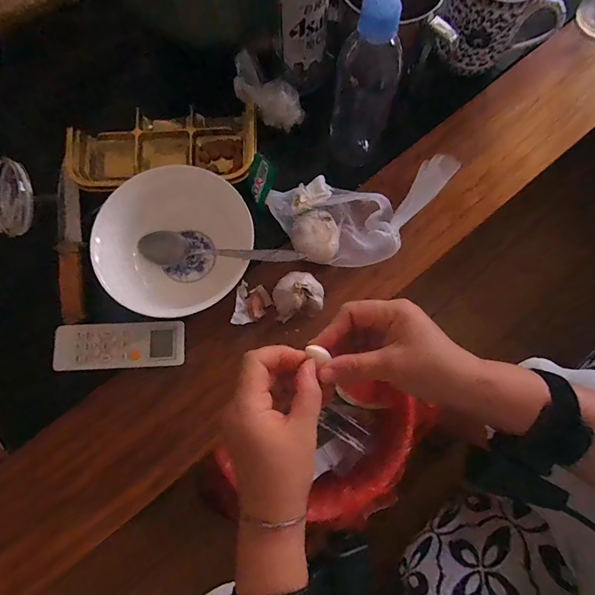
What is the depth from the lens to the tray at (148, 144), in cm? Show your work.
Opposite edges: (63, 158), (257, 145)
Real size across the line of sight ≈ 23.4 cm
Apparent size = √((257 - 63)² + (158 - 145)²) = 194 px
Focal length ≈ 380 px
Depth = focal length × real size / apparent size = 380 × 23.4 / 194 = 45.8 cm
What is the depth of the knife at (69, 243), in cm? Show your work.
Opposite edges: (64, 163), (71, 324)
Real size across the line of sight ≈ 18.2 cm
Apparent size = √((71 - 64)² + (324 - 163)²) = 161 px
Depth = focal length × real size / apparent size = 380 × 18.2 / 161 = 43.0 cm
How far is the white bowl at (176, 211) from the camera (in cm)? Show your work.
Opposite edges: (89, 241), (253, 241)
Real size across the line of sight ≈ 17.6 cm
Apparent size = 253 - 89 = 164 px
Depth = focal length × real size / apparent size = 380 × 17.6 / 164 = 40.8 cm
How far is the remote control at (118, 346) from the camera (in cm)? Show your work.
Opposite edges: (53, 349), (184, 343)
Real size across the line of sight ≈ 13.8 cm
Apparent size = √((184 - 53)² + (349 - 343)²) = 131 px
Depth = focal length × real size / apparent size = 380 × 13.8 / 131 = 40.0 cm
